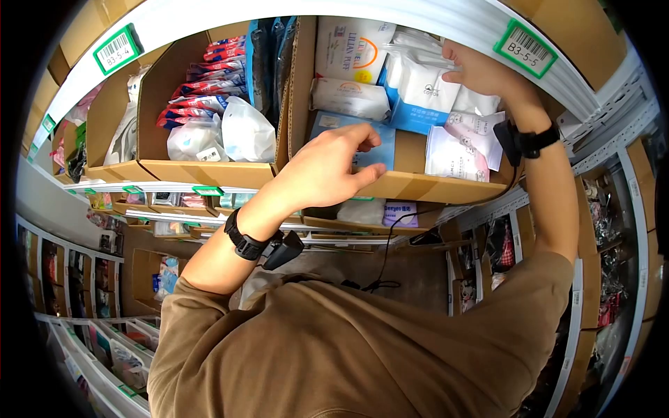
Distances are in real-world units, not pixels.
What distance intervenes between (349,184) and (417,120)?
0.253m

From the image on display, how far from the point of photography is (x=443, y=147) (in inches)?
13.48

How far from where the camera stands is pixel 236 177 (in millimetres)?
319

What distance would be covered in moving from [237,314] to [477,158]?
1.577 feet

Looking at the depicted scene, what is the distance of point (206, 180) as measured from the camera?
0.340 m

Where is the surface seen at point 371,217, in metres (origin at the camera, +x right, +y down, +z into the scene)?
(0.080, 0.033, 0.659)

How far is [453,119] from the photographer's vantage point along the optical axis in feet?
1.250

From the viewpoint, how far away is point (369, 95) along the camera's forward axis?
396 mm

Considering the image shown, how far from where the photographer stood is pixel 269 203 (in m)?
0.226

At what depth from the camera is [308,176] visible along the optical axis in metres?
0.228

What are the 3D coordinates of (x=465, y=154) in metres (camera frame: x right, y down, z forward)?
(0.215, -0.092, 0.336)

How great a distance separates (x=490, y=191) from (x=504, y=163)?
0.270 feet

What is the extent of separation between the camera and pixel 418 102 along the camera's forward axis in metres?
0.359

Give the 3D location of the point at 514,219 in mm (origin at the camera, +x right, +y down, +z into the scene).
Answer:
(924, 73, 913)

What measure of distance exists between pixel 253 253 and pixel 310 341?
0.427 ft

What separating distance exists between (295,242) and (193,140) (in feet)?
0.871

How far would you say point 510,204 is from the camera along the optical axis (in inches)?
37.25

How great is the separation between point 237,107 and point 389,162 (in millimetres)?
288
